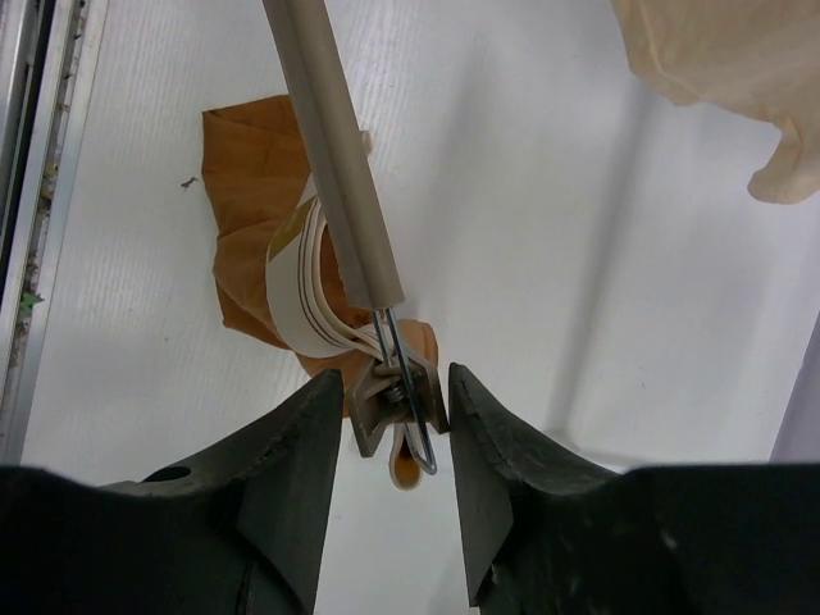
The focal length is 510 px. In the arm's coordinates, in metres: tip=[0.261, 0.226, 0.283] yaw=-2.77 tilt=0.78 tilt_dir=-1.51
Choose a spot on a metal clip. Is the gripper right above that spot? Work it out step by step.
Metal clip: at (400, 401)
Where the gripper would land: (394, 376)
Gap right in the image ≈ 0.001 m
Gap up in the image ≈ -0.008 m
Image right, in the arm's axes = (cos(yaw), sin(yaw)) = (cos(-2.77), sin(-2.77)) = (-0.932, -0.363)
Image up, in the arm's axes = (-sin(yaw), cos(yaw)) = (0.363, -0.932)
Move = gap right × image right + gap up × image up = 0.001 × (-0.932, -0.363) + (-0.008) × (0.363, -0.932) = (-0.004, 0.007) m
Target = tip + move = (0.261, 0.226) + (-0.004, 0.007) = (0.257, 0.233) m
Length of the move = √((-0.004)² + 0.007²) = 0.008 m
Lined up (within 0.02 m)? 0.008 < 0.02, so yes
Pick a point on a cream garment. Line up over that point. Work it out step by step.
Cream garment: at (718, 77)
Where the gripper would land: (394, 376)
Gap right in the image ≈ 0.206 m
Gap up in the image ≈ 0.126 m
Image right, in the arm's axes = (cos(yaw), sin(yaw)) = (cos(-2.77), sin(-2.77)) = (-0.932, -0.363)
Image up, in the arm's axes = (-sin(yaw), cos(yaw)) = (0.363, -0.932)
Move = gap right × image right + gap up × image up = 0.206 × (-0.932, -0.363) + 0.126 × (0.363, -0.932) = (-0.146, -0.192) m
Target = tip + move = (0.261, 0.226) + (-0.146, -0.192) = (0.115, 0.034) m
Length of the move = √((-0.146)² + (-0.192)²) = 0.241 m
Already lined up (within 0.02 m)? 0.241 ≥ 0.02, so no
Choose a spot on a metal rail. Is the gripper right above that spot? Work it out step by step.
Metal rail: at (39, 192)
Where the gripper would land: (394, 376)
Gap right in the image ≈ -0.181 m
Gap up in the image ≈ 0.077 m
Image right, in the arm's axes = (cos(yaw), sin(yaw)) = (cos(-2.77), sin(-2.77)) = (-0.932, -0.363)
Image up, in the arm's axes = (-sin(yaw), cos(yaw)) = (0.363, -0.932)
Move = gap right × image right + gap up × image up = -0.181 × (-0.932, -0.363) + 0.077 × (0.363, -0.932) = (0.197, -0.006) m
Target = tip + move = (0.261, 0.226) + (0.197, -0.006) = (0.458, 0.220) m
Length of the move = √(0.197² + (-0.006)²) = 0.197 m
Lined up (within 0.02 m)? 0.197 ≥ 0.02, so no
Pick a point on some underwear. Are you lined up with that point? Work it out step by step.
Underwear: at (250, 180)
Where the gripper would land: (394, 376)
Gap right in the image ≈ -0.041 m
Gap up in the image ≈ 0.085 m
Image right, in the arm's axes = (cos(yaw), sin(yaw)) = (cos(-2.77), sin(-2.77)) = (-0.932, -0.363)
Image up, in the arm's axes = (-sin(yaw), cos(yaw)) = (0.363, -0.932)
Move = gap right × image right + gap up × image up = -0.041 × (-0.932, -0.363) + 0.085 × (0.363, -0.932) = (0.069, -0.064) m
Target = tip + move = (0.261, 0.226) + (0.069, -0.064) = (0.330, 0.162) m
Length of the move = √(0.069² + (-0.064)²) = 0.094 m
Lined up (within 0.02 m)? 0.094 ≥ 0.02, so no
